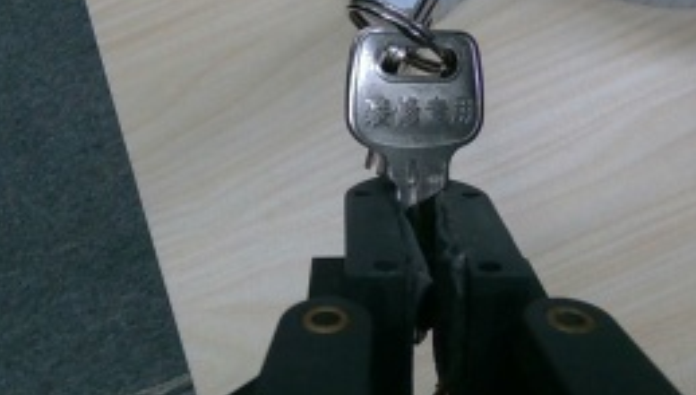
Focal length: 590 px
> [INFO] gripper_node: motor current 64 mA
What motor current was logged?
64 mA
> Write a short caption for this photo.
A robot gripper holds a key on a ring above a wood-grain surface.
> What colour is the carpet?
The carpet is a dark blue-grey.
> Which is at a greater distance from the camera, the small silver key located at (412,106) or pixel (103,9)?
Looks like pixel (103,9).
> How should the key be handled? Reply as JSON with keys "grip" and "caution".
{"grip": "pinch the flat faces firmly", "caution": "avoid bending the blade or snagging the ring"}
